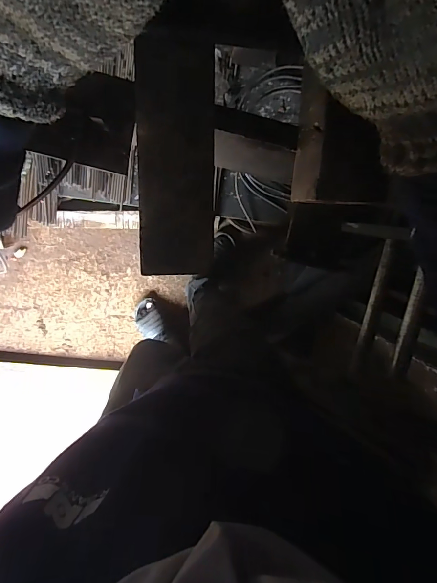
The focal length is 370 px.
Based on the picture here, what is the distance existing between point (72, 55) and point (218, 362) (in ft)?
1.958

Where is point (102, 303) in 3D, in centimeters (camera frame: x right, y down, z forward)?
(-40.1, 4.0, 123.3)

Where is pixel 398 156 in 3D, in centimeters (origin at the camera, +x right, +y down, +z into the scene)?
(9.0, -6.9, 19.4)

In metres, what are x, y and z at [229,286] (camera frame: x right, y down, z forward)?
(0.034, -0.021, 1.237)

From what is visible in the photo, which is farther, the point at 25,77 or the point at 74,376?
the point at 74,376

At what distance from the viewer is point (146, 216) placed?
23.1cm

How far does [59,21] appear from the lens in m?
0.117

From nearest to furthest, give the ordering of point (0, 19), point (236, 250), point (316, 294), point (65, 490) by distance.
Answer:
point (0, 19) < point (65, 490) < point (316, 294) < point (236, 250)

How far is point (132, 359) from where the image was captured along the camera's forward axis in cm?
74.5

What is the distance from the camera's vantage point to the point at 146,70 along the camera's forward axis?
0.687 ft

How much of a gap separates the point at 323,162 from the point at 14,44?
0.605ft

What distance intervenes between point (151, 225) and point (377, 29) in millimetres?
150

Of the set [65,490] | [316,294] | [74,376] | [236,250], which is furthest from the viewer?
[74,376]

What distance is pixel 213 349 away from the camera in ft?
2.301

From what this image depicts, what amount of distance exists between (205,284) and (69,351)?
55.5cm

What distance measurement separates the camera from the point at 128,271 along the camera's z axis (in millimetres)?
1221

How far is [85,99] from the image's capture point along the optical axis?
23.1cm

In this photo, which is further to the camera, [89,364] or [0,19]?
[89,364]

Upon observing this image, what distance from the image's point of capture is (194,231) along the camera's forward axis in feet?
0.789

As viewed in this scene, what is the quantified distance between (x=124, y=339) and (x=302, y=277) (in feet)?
2.070

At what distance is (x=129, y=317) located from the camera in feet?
4.131

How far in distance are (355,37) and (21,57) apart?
0.401ft
